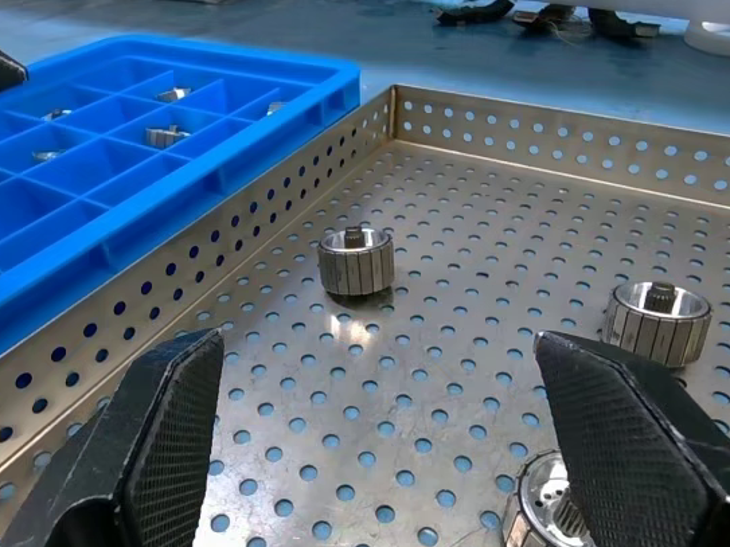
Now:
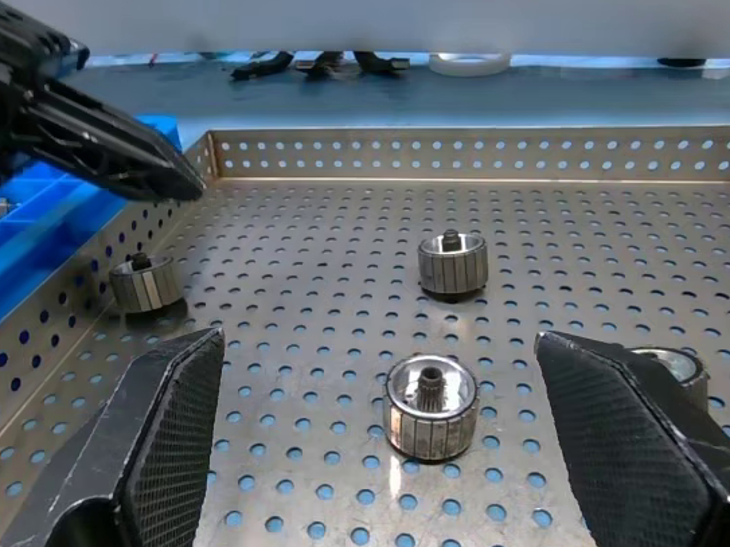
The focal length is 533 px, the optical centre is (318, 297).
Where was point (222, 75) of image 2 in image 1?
[427, 18]
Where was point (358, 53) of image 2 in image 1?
[594, 10]
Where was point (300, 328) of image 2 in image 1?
[435, 349]
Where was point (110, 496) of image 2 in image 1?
on the gripper
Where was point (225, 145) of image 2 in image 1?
[407, 104]
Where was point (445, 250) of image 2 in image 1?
[649, 307]
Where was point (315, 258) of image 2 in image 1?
[475, 264]
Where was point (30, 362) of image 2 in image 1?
[148, 313]
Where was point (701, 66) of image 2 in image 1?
out of view
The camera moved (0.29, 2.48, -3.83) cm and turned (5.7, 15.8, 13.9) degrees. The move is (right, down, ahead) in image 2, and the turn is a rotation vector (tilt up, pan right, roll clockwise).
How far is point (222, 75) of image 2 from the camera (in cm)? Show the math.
In image 1: (427, 18)
Lens distortion: small
Corrected for the turn = (427, 18) rotated by (-5.7, -15.8, -13.9) degrees = (218, 83)
Shift in y = 83 − 75 = 8 px, too small to triangulate
Estimated depth ≈ 72.8 cm
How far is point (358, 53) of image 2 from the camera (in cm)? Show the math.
In image 1: (594, 10)
Lens distortion: small
Corrected for the turn = (594, 10) rotated by (-5.7, -15.8, -13.9) degrees = (361, 60)
Shift in y = 60 − 53 = 7 px, too small to triangulate
Estimated depth ≈ 70.1 cm
